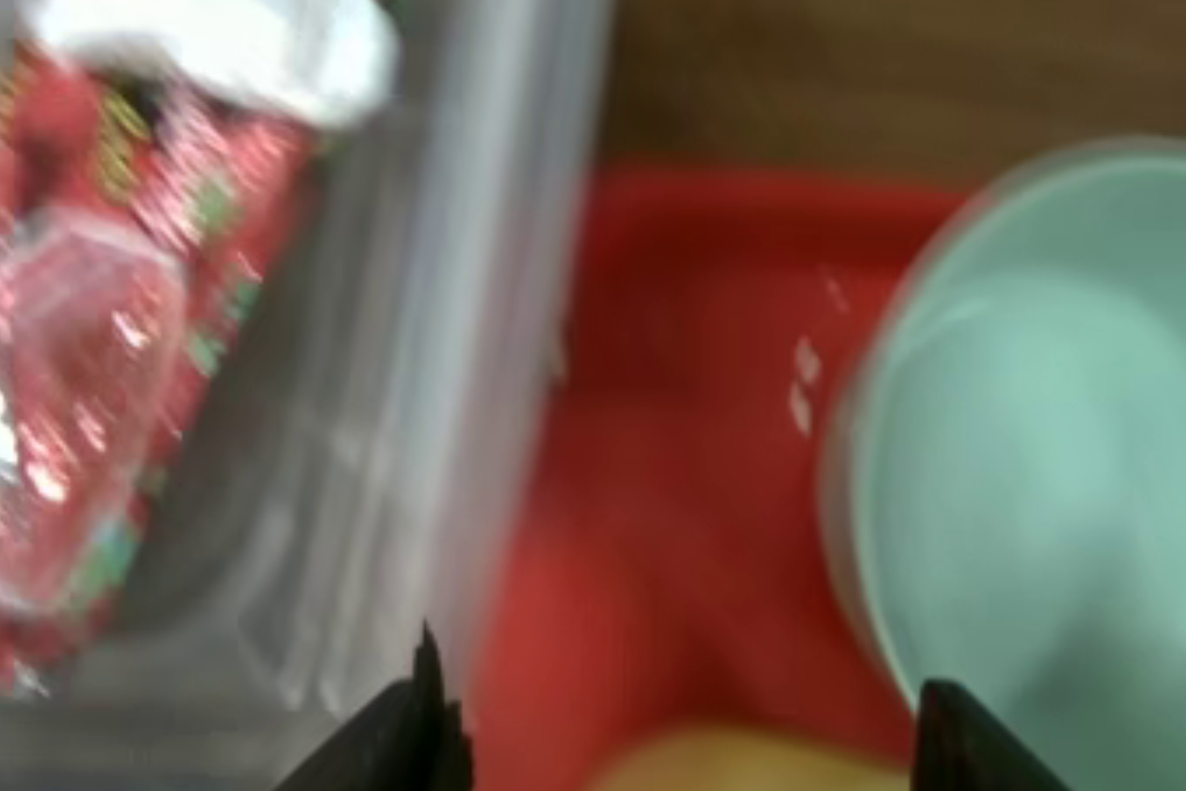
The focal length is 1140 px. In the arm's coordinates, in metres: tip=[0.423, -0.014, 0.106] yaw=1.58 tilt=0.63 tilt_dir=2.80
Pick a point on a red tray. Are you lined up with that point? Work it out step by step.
Red tray: pixel (666, 628)
Where the gripper would land if lowered straight down: (524, 602)
Error right in the picture: about 0.026 m
Error up in the picture: about -0.005 m
Picture right, in the arm's axes = (cos(yaw), sin(yaw)) = (cos(1.58), sin(1.58)) = (-0.009, 1.000)
Picture up, in the arm's axes = (-sin(yaw), cos(yaw)) = (-1.000, -0.009)
Move = error right * picture right + error up * picture up = 0.026 * (-0.009, 1.000) + (-0.005) * (-1.000, -0.009) = (0.005, 0.026) m
Goal = tip + move = (0.423, -0.014) + (0.005, 0.026) = (0.428, 0.012) m
Distance to move = sqrt(0.005^2 + 0.026^2) = 0.026 m
Lined up (within 0.02 m)? 0.026 >= 0.02, so no
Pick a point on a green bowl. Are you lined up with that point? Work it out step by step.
Green bowl: pixel (1142, 495)
Where the gripper would land if lowered straight down: (524, 602)
Error right in the picture: about 0.131 m
Error up in the picture: about 0.021 m
Picture right, in the arm's axes = (cos(yaw), sin(yaw)) = (cos(1.58), sin(1.58)) = (-0.009, 1.000)
Picture up, in the arm's axes = (-sin(yaw), cos(yaw)) = (-1.000, -0.009)
Move = error right * picture right + error up * picture up = 0.131 * (-0.009, 1.000) + 0.021 * (-1.000, -0.009) = (-0.022, 0.131) m
Goal = tip + move = (0.423, -0.014) + (-0.022, 0.131) = (0.401, 0.117) m
Distance to move = sqrt((-0.022)^2 + 0.131^2) = 0.133 m
Lined up (within 0.02 m)? 0.133 >= 0.02, so no
